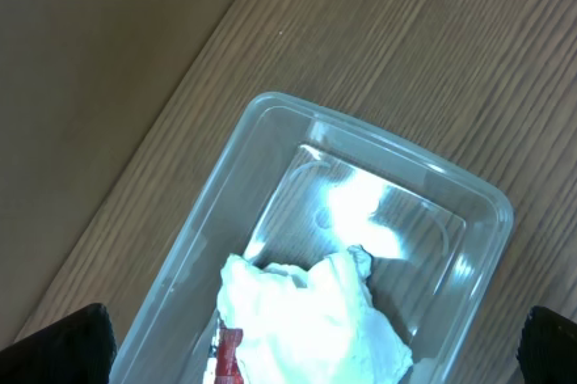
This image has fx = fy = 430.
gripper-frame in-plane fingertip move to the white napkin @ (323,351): right by 0.005 metres and down by 0.179 metres
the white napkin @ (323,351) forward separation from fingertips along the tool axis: 0.158 metres
